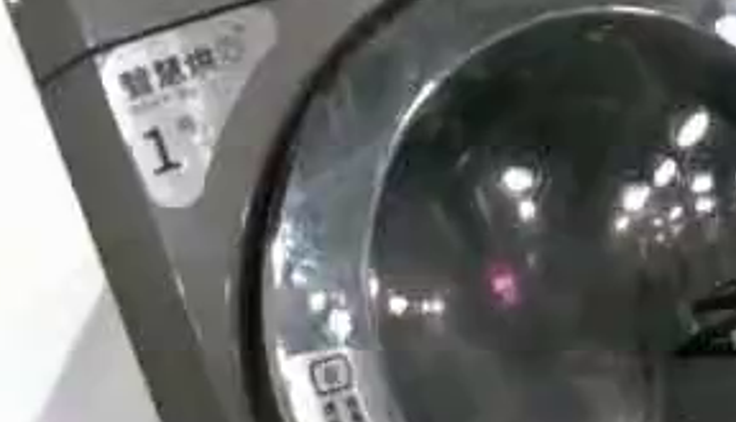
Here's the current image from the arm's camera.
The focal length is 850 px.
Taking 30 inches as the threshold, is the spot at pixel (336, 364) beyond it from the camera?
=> no
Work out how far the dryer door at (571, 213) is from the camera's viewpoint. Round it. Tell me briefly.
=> Around 25 inches.
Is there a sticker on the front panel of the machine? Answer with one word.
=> Yes
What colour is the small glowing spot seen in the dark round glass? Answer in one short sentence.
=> The spot is pink.
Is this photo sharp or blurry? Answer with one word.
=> Blurry
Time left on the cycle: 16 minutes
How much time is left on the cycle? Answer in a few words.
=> 16 minutes
